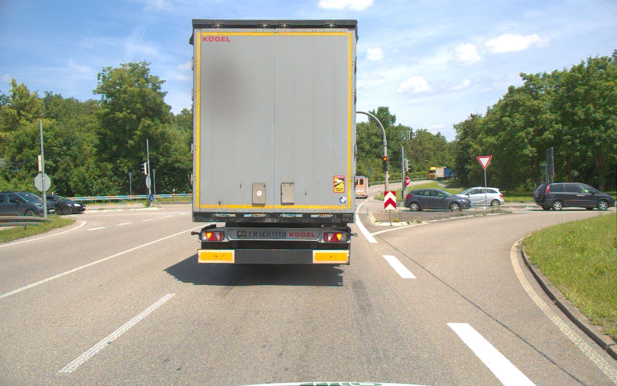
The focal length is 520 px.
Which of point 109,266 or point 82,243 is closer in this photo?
point 109,266

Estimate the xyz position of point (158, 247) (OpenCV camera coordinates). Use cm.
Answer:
(-410, 145, 1372)

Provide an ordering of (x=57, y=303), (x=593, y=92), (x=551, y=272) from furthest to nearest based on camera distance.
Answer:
(x=593, y=92) → (x=551, y=272) → (x=57, y=303)

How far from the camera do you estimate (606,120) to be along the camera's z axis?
158ft

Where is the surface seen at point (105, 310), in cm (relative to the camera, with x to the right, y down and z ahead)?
(-264, 147, 659)

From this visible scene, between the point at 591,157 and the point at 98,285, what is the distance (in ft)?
205

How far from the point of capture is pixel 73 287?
8283 millimetres

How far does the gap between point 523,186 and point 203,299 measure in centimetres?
7891

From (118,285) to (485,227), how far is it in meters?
15.4

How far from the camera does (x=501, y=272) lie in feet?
31.9

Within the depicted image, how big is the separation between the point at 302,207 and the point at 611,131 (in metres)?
48.2

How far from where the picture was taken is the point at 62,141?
62277 millimetres

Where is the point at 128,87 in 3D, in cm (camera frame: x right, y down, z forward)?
(-1945, -1027, 5464)

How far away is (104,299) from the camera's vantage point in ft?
23.6

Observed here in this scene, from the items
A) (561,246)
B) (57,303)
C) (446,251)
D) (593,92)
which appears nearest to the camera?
(57,303)

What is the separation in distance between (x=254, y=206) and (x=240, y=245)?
119 cm

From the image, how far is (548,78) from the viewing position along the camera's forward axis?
58.9 metres

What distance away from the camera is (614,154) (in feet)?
169

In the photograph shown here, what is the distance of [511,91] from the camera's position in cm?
5491

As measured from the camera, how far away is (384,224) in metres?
21.6

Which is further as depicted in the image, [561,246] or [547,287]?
[561,246]

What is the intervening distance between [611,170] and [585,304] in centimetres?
6572

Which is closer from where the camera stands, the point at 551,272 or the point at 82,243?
the point at 551,272
